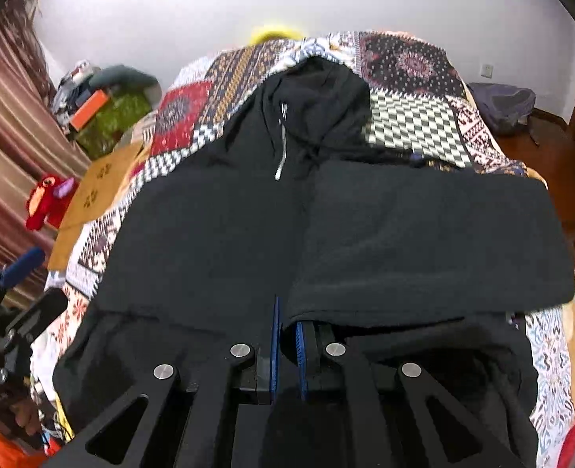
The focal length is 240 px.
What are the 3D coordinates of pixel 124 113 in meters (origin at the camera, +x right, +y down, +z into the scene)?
(-1.069, -0.809, 1.213)

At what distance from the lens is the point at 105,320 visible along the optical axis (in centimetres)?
24.4

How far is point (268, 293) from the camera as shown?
0.739ft

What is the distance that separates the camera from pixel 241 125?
343mm

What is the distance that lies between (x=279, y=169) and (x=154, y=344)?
0.252m

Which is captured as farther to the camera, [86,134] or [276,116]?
[86,134]

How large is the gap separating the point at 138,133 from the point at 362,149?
1.057 m

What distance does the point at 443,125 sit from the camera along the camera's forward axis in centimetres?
33.4

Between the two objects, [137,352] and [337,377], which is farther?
[137,352]

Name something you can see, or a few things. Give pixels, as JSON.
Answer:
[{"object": "dark bag", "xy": [503, 103]}]

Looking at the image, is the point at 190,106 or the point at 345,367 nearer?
the point at 345,367

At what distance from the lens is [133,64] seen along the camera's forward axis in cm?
112.2

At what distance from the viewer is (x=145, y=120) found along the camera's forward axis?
35.40 inches

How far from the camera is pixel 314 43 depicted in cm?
45.5

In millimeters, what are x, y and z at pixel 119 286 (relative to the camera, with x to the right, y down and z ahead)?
(-227, 70, 269)

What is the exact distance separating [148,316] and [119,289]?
2.98 inches

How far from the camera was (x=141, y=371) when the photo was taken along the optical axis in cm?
19.1

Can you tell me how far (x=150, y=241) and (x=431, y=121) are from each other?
0.482 meters
